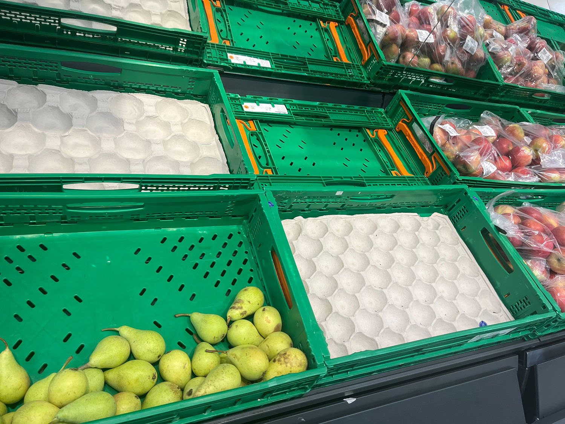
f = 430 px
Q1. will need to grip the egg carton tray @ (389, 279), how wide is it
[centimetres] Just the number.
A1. 33.6

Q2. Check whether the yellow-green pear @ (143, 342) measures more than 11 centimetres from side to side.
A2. No

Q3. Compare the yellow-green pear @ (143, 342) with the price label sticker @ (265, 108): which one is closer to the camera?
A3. yellow-green pear

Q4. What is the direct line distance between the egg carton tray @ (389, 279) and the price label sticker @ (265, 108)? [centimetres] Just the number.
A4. 60.1

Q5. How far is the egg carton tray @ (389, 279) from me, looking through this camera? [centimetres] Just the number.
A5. 102.2

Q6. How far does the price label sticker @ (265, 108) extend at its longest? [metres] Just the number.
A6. 0.135

